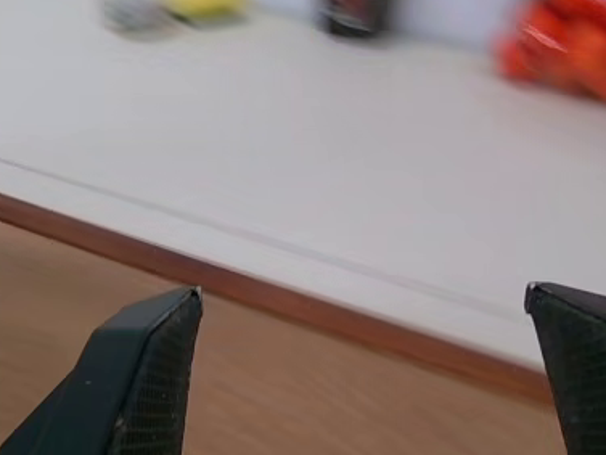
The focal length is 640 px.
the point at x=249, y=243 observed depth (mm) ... 335
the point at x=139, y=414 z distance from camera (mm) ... 70
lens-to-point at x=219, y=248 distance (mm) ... 330
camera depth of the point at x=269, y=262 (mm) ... 322
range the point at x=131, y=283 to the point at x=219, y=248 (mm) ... 56
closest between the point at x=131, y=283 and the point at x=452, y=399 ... point at x=452, y=399
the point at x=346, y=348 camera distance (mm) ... 261
